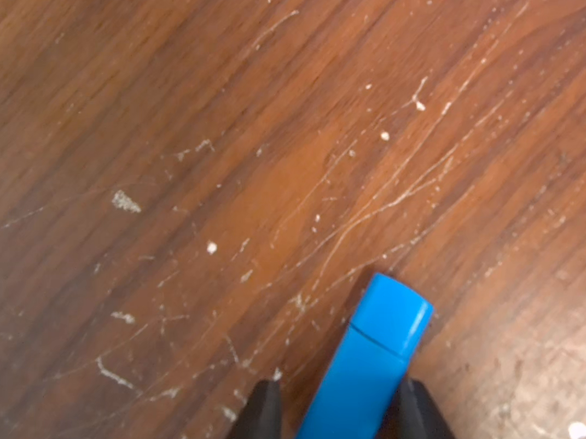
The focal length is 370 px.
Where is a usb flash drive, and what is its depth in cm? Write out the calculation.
Position in the image: (375, 336)
Edges: (327, 371), (391, 401)
Size in pixels = sqrt((391 - 327)**2 + (401 - 371)**2) = 71 px
Actual size ~ 1.7 cm
Distance = focal length * actual size / size in pixels = 370 * 1.7 / 71 = 8.9 cm
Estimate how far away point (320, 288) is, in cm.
10.2
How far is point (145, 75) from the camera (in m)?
0.114
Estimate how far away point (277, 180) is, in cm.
10.7
